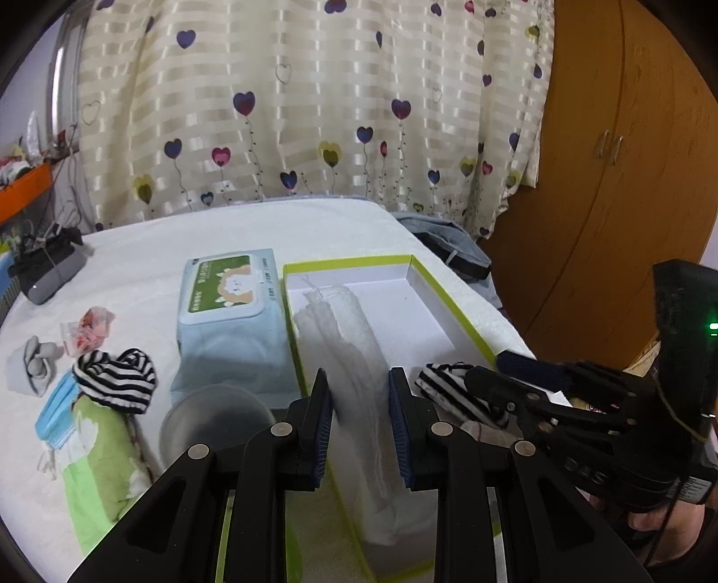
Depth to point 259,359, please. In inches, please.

6.6 inches

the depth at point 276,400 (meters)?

0.168 meters

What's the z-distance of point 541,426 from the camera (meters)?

0.098 meters

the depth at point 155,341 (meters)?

0.218 meters

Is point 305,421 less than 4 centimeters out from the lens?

no

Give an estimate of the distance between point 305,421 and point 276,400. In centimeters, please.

9.4 centimeters

